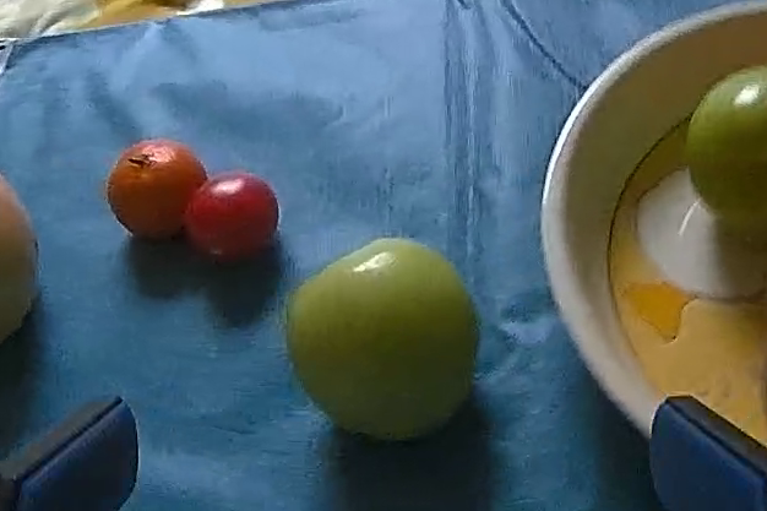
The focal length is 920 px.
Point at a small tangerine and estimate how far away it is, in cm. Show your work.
Pixel: (158, 188)
Edges: (132, 237), (174, 142)
Size in the image = sqrt((174 - 132)**2 + (237 - 142)**2) = 104 px
Physical size ~ 3.7 cm
Distance from the camera = focal length * physical size / size in the image = 920 * 3.7 / 104 = 32.7 cm
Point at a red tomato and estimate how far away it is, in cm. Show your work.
Pixel: (232, 215)
Edges: (186, 213), (279, 221)
Size in the image = sqrt((279 - 186)**2 + (221 - 213)**2) = 93 px
Physical size ~ 3.2 cm
Distance from the camera = focal length * physical size / size in the image = 920 * 3.2 / 93 = 31.7 cm
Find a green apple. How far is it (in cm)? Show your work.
Pixel: (382, 337)
Edges: (343, 257), (431, 433)
Size in the image = sqrt((431 - 343)**2 + (433 - 257)**2) = 197 px
Physical size ~ 5.4 cm
Distance from the camera = focal length * physical size / size in the image = 920 * 5.4 / 197 = 25.2 cm
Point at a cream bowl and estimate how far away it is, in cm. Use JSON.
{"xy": [572, 224], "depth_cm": 26.6}
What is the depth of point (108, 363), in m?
0.298
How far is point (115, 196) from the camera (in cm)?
31.6
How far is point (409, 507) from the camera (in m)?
0.245
